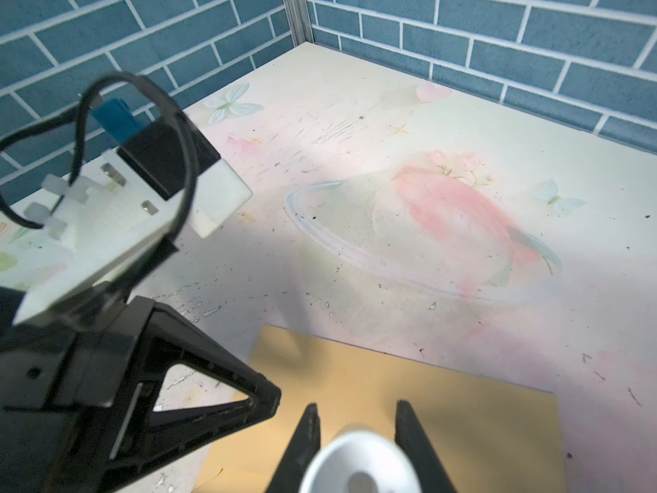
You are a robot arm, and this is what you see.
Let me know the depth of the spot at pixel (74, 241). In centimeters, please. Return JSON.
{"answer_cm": 12.2}
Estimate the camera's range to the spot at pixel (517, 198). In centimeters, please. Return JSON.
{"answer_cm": 26.7}
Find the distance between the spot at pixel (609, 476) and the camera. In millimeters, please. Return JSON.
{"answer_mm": 142}
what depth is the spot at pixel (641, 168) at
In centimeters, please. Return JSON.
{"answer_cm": 25.8}
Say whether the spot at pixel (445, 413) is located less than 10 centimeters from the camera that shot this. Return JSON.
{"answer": false}
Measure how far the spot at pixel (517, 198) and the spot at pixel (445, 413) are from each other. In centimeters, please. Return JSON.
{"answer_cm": 21.0}
